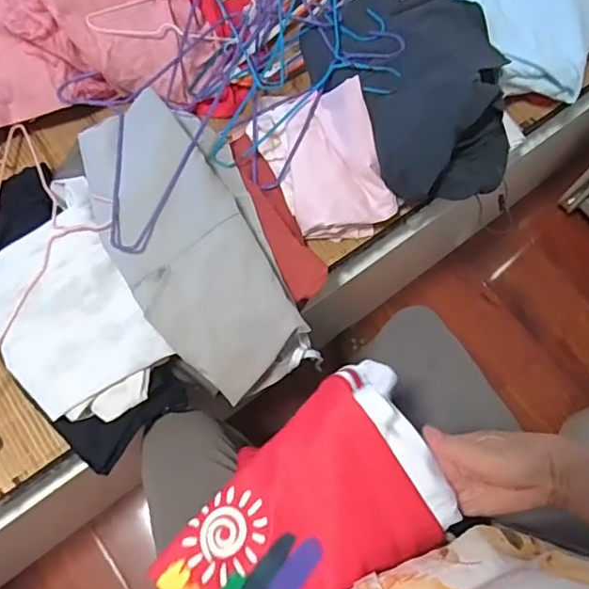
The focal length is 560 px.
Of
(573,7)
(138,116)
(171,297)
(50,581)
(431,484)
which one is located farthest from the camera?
(50,581)

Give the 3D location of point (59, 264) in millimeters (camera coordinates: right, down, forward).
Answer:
(-267, -34, 636)

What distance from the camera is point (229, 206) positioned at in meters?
0.630

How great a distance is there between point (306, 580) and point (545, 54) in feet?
2.377

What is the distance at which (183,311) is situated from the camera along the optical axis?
58.9cm

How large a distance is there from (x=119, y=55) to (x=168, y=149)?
0.626 ft

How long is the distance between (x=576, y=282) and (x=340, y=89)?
2.546 ft

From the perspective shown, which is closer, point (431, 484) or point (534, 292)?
point (431, 484)

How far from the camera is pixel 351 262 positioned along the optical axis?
77.4 cm

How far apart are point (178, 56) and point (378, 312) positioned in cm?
61.5

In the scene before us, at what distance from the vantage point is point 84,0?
0.721 metres

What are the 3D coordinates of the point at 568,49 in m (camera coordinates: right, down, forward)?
(0.380, -0.340, 0.761)

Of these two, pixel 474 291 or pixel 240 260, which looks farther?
pixel 474 291

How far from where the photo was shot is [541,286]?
1.160 m

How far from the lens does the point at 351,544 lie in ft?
1.296

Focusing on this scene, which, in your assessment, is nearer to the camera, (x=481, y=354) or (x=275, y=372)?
(x=275, y=372)

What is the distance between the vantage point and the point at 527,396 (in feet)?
3.497

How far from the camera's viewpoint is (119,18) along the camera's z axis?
2.441ft

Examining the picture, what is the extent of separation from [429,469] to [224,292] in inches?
11.08

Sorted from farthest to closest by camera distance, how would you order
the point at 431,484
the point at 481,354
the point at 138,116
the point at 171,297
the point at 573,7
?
1. the point at 481,354
2. the point at 573,7
3. the point at 138,116
4. the point at 171,297
5. the point at 431,484

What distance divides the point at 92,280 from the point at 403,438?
396 millimetres

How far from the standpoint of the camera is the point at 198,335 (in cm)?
59.4

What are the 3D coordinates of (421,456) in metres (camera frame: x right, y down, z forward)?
(0.094, 0.120, 0.414)
